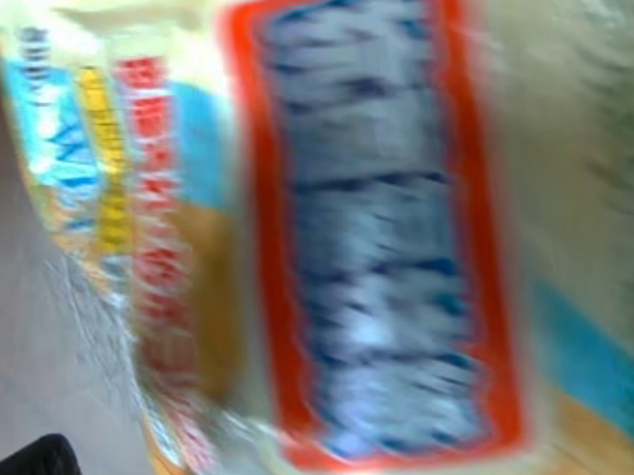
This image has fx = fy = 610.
the snack bag at <365, 115> vertical displacement from TCP boresight, wrist camera ... Up 5.1 cm
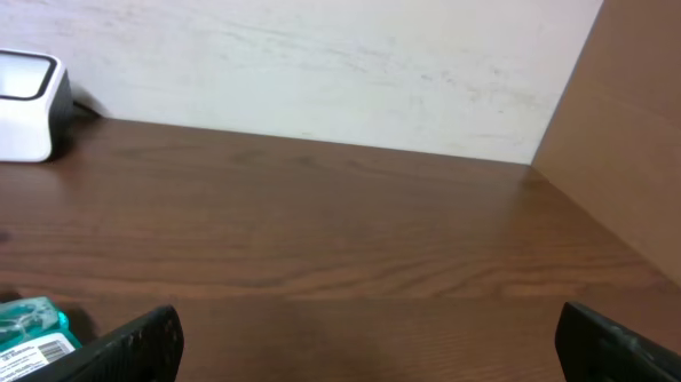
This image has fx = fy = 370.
the blue mouthwash bottle at <39, 341> vertical displacement from TCP boresight, wrist camera ... Down 8.4 cm
